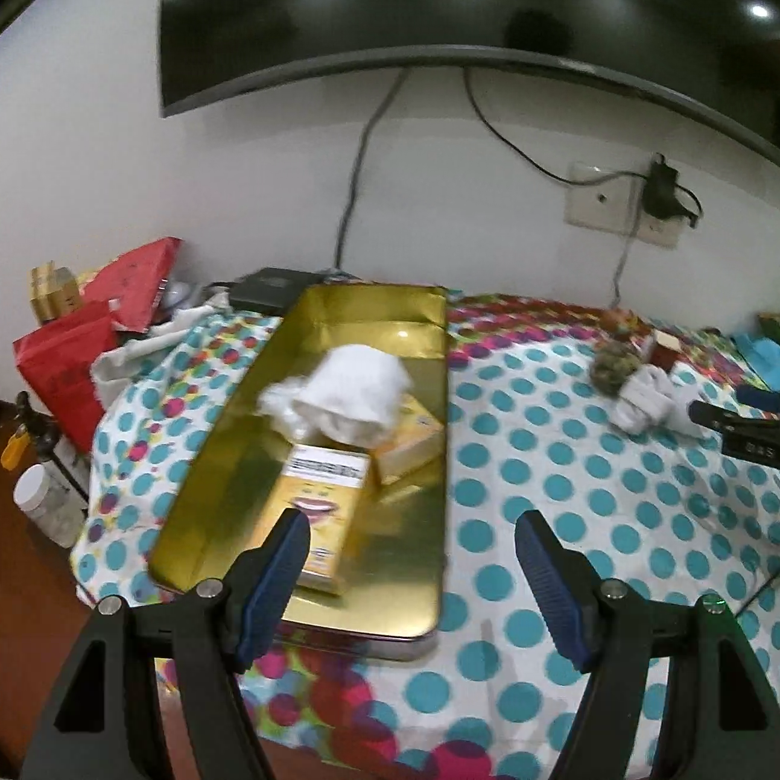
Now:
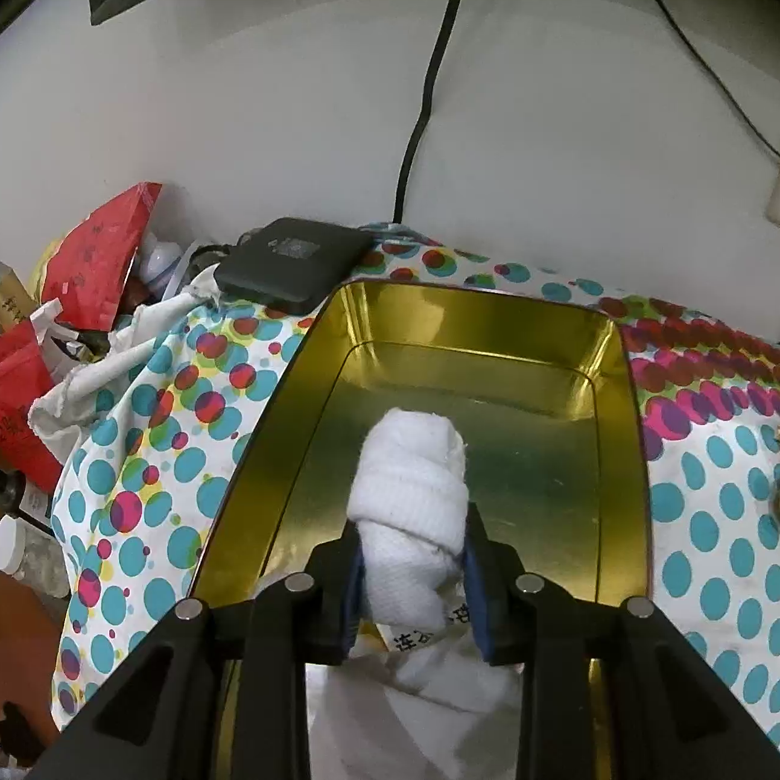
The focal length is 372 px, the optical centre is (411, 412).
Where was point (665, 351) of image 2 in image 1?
[502, 316]
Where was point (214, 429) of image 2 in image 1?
[234, 366]
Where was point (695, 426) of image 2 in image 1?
[516, 344]
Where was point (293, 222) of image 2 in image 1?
[274, 269]
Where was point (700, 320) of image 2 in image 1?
[534, 300]
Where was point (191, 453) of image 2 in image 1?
[220, 377]
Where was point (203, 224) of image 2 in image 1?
[208, 271]
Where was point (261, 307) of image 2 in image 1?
[258, 313]
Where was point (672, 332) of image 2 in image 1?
[510, 307]
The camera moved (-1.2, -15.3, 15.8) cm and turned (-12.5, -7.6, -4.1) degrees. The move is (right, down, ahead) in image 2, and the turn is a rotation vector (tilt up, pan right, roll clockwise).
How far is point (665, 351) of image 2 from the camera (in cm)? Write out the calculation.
Match in image 1: (502, 316)
Lens distortion: too large to triangulate
Depth by eye: about 22.5 cm
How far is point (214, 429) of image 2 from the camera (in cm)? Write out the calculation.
Match in image 1: (234, 366)
Lens distortion: too large to triangulate
Depth by eye: about 20.7 cm
